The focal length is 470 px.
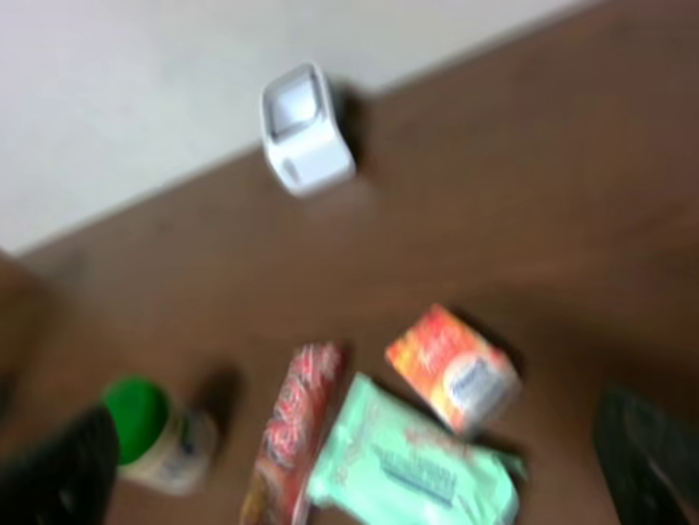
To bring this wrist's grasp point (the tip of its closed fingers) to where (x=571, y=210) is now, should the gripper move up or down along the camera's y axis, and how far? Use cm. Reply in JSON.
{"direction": "up", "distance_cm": 7.3}

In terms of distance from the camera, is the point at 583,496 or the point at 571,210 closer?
the point at 583,496

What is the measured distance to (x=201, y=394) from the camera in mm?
431

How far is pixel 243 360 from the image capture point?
0.430 metres

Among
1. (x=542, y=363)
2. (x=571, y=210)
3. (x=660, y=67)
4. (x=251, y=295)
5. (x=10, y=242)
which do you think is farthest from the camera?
(x=10, y=242)

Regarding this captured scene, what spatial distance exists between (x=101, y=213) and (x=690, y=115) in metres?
0.840

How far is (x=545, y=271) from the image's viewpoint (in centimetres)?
33.1

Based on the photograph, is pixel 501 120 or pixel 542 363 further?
pixel 501 120

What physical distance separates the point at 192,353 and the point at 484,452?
0.308 metres

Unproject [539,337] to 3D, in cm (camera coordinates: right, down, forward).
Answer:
(12.3, 4.8, 30.6)

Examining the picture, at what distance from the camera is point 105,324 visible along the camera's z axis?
591 mm

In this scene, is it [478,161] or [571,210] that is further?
[478,161]

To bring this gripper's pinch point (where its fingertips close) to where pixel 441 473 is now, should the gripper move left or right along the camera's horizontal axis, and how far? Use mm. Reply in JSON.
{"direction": "right", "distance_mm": 54}

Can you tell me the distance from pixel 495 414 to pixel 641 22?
0.484 meters

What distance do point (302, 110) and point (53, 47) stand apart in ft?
1.146

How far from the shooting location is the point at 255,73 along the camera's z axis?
0.607 metres

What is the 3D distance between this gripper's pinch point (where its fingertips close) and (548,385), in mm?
230

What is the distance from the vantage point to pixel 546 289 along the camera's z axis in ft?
1.059

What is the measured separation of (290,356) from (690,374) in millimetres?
279

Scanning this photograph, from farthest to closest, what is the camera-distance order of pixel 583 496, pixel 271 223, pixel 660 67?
1. pixel 271 223
2. pixel 660 67
3. pixel 583 496

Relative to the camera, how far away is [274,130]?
55.4cm

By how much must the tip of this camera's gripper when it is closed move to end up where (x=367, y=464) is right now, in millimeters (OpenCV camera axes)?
(13, 92, 201)

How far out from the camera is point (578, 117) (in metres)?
0.400

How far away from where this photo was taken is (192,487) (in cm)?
7.6

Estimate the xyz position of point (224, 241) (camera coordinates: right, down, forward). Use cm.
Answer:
(-15.0, -2.5, 56.7)

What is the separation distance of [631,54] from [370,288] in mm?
305

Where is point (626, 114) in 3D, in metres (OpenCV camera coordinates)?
(0.221, -0.118, 0.376)
